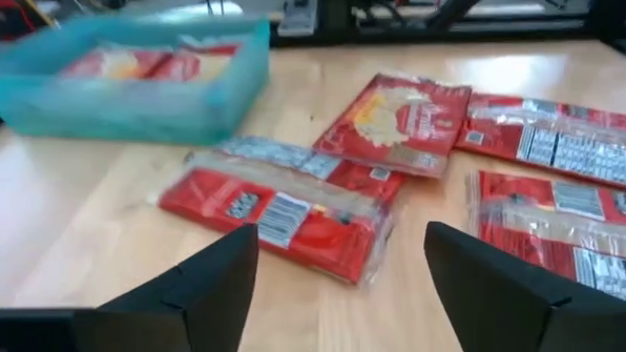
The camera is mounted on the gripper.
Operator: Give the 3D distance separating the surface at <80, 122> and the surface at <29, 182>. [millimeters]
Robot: 67 mm
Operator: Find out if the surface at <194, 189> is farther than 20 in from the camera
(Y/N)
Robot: N
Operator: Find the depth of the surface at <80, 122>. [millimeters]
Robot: 316 mm from the camera.
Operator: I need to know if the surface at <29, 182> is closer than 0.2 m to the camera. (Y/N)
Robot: N
